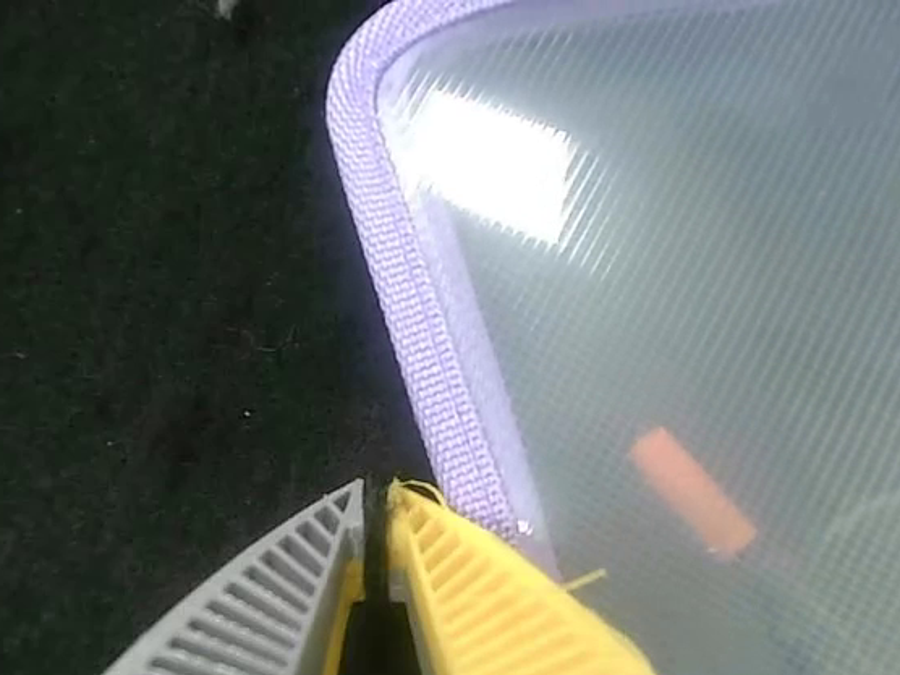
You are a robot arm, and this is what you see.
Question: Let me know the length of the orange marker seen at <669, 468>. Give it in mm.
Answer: 29 mm

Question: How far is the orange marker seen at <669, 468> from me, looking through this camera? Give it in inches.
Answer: 5.7 in

